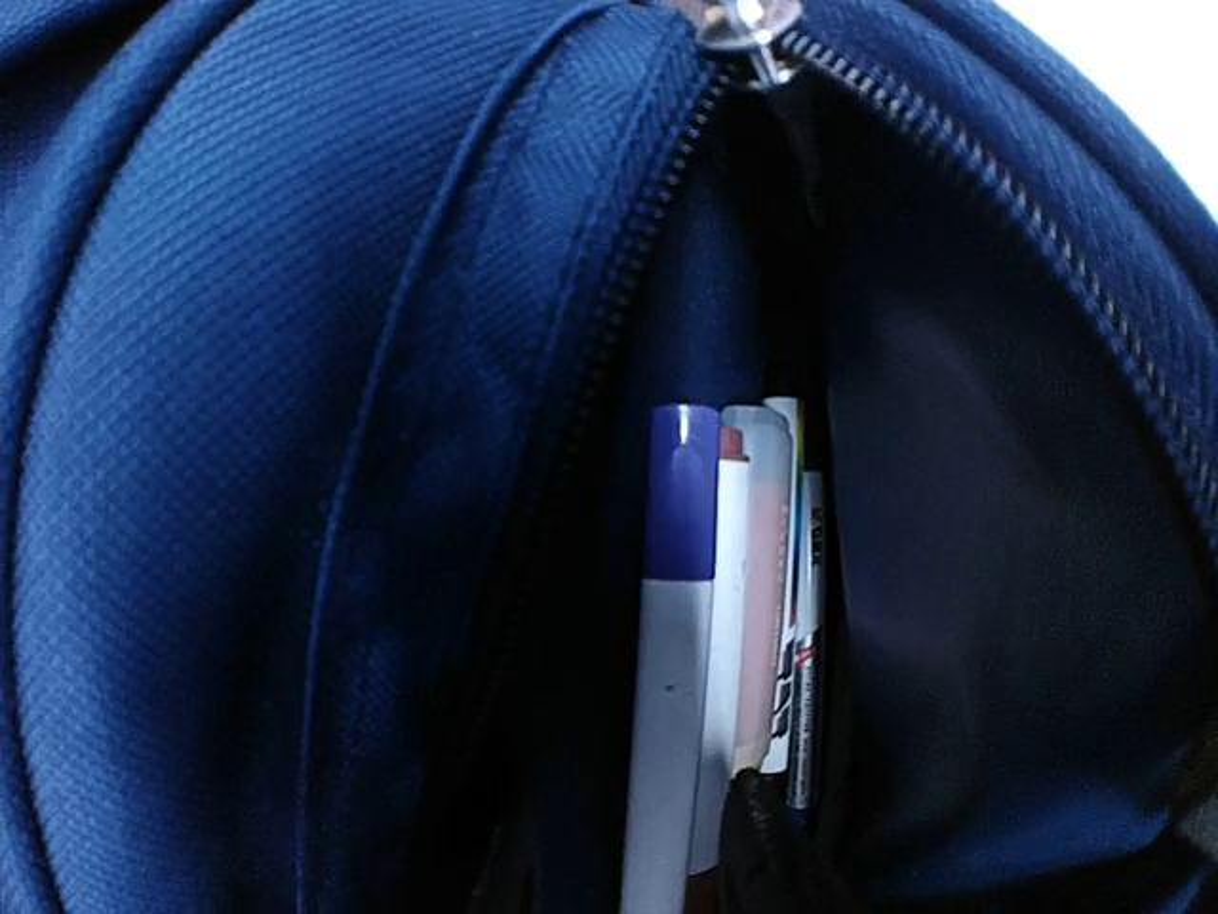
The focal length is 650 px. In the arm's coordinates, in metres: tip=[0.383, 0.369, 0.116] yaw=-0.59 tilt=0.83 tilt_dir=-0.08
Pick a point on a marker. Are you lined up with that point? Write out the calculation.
Marker: at (674, 614)
Where the gripper would land if lowered straight down: (628, 798)
Offset right in the image ≈ 0.002 m
Offset up in the image ≈ 0.034 m
Image right, in the arm's axes = (cos(yaw), sin(yaw)) = (cos(-0.59), sin(-0.59)) = (0.831, -0.556)
Image up, in the arm's axes = (-sin(yaw), cos(yaw)) = (0.556, 0.831)
Move = offset right × image right + offset up × image up = 0.002 × (0.831, -0.556) + 0.034 × (0.556, 0.831) = (0.021, 0.027) m
Target = tip + move = (0.383, 0.369) + (0.021, 0.027) = (0.404, 0.396) m
Distance to move = √(0.021² + 0.027²) = 0.034 m
Lined up (within 0.02 m)? 0.034 ≥ 0.02, so no
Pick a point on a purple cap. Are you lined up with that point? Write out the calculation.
Purple cap: at (682, 486)
Where the gripper would land if lowered straight down: (628, 798)
Offset right in the image ≈ 0.002 m
Offset up in the image ≈ 0.051 m
Image right, in the arm's axes = (cos(yaw), sin(yaw)) = (cos(-0.59), sin(-0.59)) = (0.831, -0.556)
Image up, in the arm's axes = (-sin(yaw), cos(yaw)) = (0.556, 0.831)
Move = offset right × image right + offset up × image up = 0.002 × (0.831, -0.556) + 0.051 × (0.556, 0.831) = (0.030, 0.041) m
Target = tip + move = (0.383, 0.369) + (0.030, 0.041) = (0.413, 0.410) m
Distance to move = √(0.030² + 0.041²) = 0.051 m
Lined up (within 0.02 m)? 0.051 ≥ 0.02, so no
